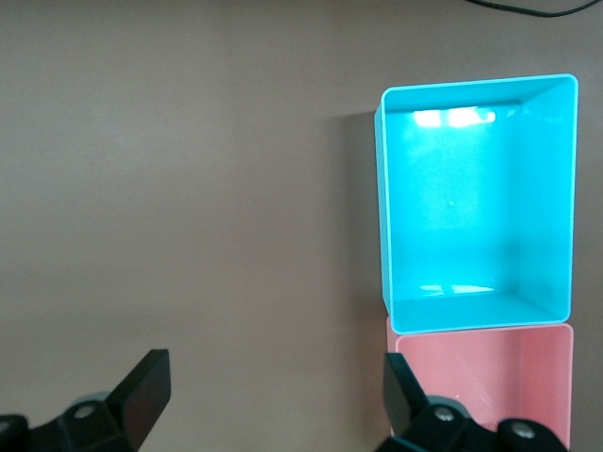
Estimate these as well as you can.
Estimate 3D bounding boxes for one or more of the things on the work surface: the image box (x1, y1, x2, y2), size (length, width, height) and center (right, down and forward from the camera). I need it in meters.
- blue plastic bin: [375, 74, 578, 334]; [0.327, 0.246, 0.094]; [0.229, -0.025, 0.515] m

